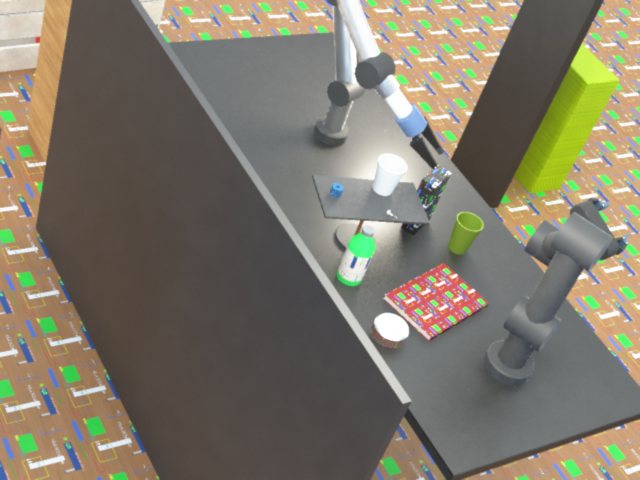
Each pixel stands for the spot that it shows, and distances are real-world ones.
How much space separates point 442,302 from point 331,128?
643 millimetres

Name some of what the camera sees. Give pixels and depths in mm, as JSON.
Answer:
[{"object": "book", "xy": [436, 301], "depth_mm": 2791}]

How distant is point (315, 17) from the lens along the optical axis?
505.3 cm

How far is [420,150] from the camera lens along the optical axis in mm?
2932

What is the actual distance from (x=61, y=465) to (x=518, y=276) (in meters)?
1.304

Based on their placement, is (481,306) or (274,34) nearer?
(481,306)

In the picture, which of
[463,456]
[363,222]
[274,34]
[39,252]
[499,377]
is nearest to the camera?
[463,456]

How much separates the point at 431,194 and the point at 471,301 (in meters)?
0.291

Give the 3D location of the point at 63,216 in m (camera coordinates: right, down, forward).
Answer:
(-0.763, -0.070, 3.371)

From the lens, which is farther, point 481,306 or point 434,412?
point 481,306

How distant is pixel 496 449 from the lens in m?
2.510

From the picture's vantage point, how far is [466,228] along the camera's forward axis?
9.534ft

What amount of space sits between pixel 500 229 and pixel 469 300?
0.351 meters

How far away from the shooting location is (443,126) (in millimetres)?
4700

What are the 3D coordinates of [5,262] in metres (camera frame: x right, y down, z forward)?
(-0.961, 0.069, 3.462)

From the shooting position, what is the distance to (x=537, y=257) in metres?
2.671

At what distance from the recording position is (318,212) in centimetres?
293.8

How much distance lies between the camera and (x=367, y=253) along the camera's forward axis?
8.853 feet
